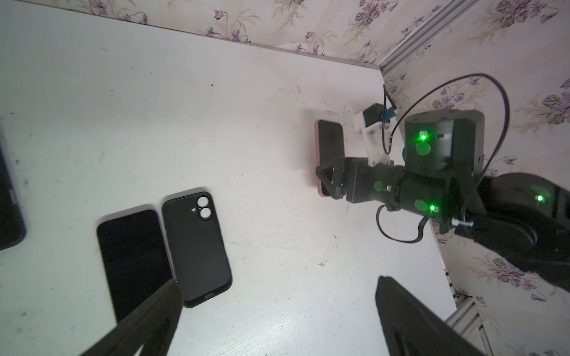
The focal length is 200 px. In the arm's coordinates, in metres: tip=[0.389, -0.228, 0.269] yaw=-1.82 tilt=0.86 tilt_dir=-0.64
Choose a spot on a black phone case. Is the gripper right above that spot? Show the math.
Black phone case: pixel (202, 271)
Spot straight below the gripper: (212, 259)
Offset right in the image: about -0.012 m
Offset up in the image: about -0.015 m
Image right, in the arm's axes = (cos(yaw), sin(yaw)) = (cos(-1.82), sin(-1.82)) = (-0.247, -0.969)
Image up, in the arm's axes = (-sin(yaw), cos(yaw)) = (0.969, -0.247)
Move = offset right * image right + offset up * image up = -0.012 * (-0.247, -0.969) + (-0.015) * (0.969, -0.247) = (-0.012, 0.015) m
New position = tip + move = (0.389, -0.228) + (-0.012, 0.015) = (0.377, -0.213) m
Distance to move = sqrt((-0.012)^2 + 0.015^2) = 0.019 m
Lined up (within 0.02 m)? 0.019 < 0.02, so yes
